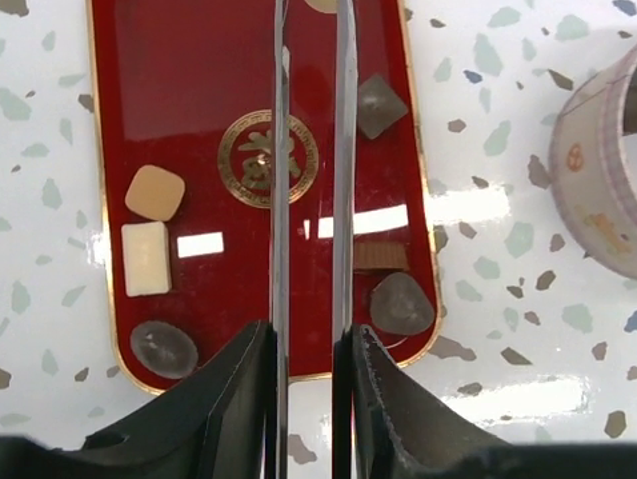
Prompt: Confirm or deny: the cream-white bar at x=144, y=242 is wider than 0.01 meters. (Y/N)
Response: Y.

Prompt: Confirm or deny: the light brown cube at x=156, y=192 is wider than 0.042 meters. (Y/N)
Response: N.

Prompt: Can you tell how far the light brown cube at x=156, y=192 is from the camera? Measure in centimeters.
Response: 27.0 centimeters.

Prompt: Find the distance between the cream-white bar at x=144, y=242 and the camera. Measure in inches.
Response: 10.3 inches.

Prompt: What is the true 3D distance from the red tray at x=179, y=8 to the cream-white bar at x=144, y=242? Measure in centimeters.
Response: 13.6 centimeters.

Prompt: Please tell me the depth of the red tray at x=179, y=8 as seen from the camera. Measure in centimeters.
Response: 29.1 centimeters.

